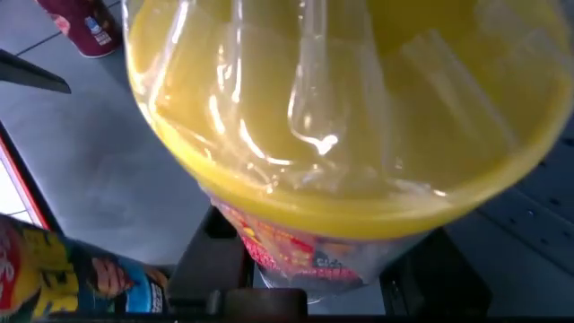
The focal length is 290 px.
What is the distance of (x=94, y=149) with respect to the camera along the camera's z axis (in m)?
0.321

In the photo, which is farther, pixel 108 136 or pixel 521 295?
pixel 108 136

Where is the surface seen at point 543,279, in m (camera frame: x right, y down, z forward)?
(0.201, 0.090, 0.227)

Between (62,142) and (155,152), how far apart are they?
116 mm

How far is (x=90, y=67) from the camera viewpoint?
1.297 feet

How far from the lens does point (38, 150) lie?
0.327 metres

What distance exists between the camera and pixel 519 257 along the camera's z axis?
235mm

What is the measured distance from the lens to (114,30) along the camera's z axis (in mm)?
384

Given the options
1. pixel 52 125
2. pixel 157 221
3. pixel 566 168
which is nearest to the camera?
pixel 566 168

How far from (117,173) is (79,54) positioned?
0.231 metres

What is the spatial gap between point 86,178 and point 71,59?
213 mm

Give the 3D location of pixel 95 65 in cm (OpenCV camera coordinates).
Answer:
(-25.5, -13.3, 39.7)

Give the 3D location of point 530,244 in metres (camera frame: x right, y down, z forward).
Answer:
(0.201, 0.066, 0.238)

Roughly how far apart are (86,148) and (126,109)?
6.2 centimetres

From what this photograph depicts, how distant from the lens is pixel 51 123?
1.137 ft

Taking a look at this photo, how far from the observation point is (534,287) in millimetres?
224

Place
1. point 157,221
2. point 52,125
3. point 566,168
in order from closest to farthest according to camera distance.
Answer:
point 566,168, point 157,221, point 52,125

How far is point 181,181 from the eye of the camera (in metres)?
0.289

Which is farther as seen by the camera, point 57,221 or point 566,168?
point 57,221

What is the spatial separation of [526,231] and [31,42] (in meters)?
0.649

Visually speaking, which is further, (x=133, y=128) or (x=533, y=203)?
(x=133, y=128)

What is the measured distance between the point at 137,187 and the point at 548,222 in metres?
0.351

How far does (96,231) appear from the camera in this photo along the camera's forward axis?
0.271 metres
